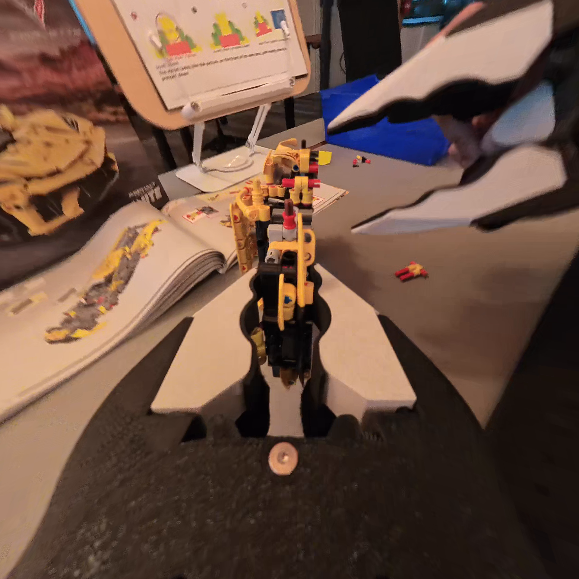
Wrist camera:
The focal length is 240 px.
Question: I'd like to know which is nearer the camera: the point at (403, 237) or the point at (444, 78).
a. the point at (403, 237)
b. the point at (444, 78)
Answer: b.

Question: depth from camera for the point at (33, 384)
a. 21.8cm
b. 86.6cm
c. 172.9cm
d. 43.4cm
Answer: a.

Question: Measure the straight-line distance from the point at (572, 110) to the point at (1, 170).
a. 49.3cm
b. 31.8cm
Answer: a.

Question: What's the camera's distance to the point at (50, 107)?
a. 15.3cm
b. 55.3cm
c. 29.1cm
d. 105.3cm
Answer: c.

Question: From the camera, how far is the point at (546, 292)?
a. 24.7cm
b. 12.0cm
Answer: a.

